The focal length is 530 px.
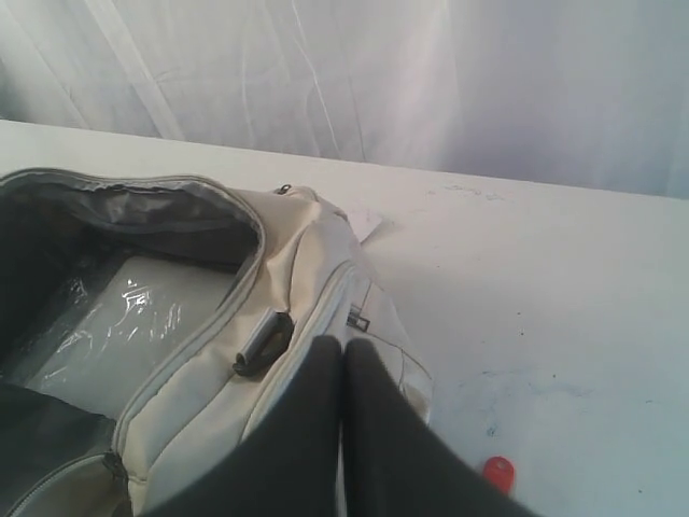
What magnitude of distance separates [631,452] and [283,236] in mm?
308

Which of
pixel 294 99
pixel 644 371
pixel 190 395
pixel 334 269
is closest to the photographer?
pixel 190 395

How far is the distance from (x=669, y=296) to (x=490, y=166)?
0.963 feet

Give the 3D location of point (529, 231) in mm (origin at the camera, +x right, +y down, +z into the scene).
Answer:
(202, -5, 578)

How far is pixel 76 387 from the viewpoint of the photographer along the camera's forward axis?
0.486 metres

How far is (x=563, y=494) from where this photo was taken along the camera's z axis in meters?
0.392

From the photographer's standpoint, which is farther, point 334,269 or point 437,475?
point 334,269

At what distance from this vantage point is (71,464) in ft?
0.968

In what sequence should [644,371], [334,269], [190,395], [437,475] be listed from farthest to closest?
1. [644,371]
2. [334,269]
3. [190,395]
4. [437,475]

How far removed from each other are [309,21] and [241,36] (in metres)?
0.121

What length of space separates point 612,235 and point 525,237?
83mm

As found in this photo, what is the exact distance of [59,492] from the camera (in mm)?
300

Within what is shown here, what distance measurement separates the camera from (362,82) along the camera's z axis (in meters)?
0.734

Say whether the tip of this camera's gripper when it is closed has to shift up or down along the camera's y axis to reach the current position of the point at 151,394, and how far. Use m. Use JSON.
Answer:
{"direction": "down", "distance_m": 0.060}

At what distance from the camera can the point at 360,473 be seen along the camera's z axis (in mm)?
71

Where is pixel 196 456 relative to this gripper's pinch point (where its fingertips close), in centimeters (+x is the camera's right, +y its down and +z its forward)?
(-7.5, 8.1, 15.4)

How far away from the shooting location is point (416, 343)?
50.7 centimetres

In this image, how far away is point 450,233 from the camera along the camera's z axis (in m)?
0.600

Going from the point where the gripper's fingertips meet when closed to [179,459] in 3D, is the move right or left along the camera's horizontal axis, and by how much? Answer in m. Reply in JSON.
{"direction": "left", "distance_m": 0.083}

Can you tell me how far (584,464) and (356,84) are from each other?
1.758ft

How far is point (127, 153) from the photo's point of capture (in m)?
0.849

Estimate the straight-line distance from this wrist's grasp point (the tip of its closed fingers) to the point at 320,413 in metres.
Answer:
0.036

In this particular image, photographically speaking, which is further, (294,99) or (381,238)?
(294,99)

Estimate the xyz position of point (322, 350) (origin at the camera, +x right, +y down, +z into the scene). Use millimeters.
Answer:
(-4, 23, 107)

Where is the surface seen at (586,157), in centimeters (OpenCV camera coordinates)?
(29.5, -9.5, 65.0)

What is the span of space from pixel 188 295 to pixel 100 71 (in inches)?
24.06

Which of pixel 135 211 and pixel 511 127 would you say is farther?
pixel 511 127
